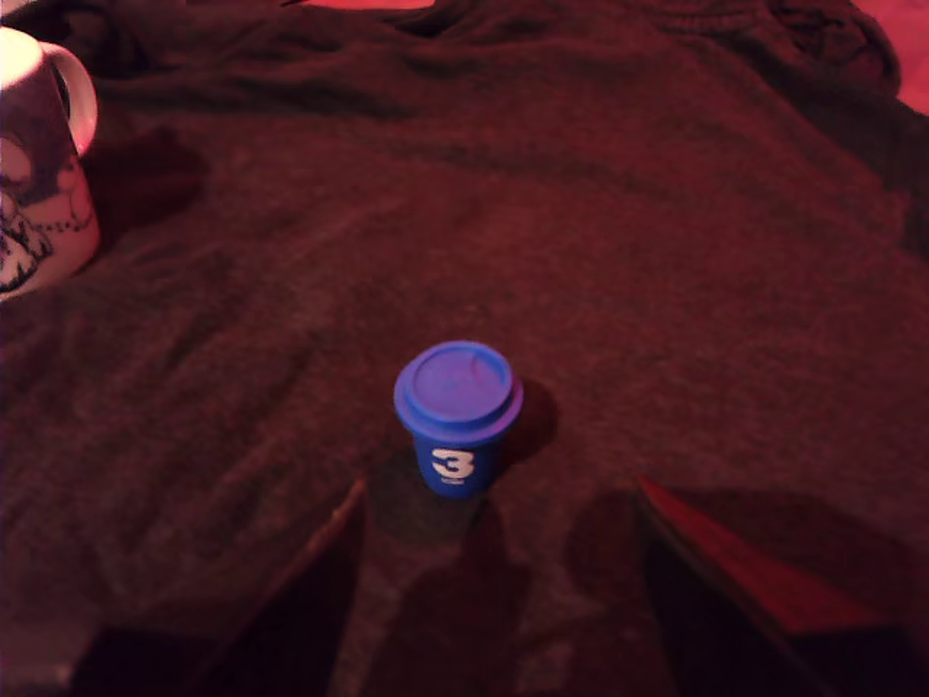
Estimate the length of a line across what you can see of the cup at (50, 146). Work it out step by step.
Actual size: about 10.2 cm
Edges: (50, 44), (50, 283)
Apparent size = 283 - 44 = 239 px
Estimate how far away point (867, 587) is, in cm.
18.5
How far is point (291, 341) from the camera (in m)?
0.247
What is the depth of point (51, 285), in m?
0.266
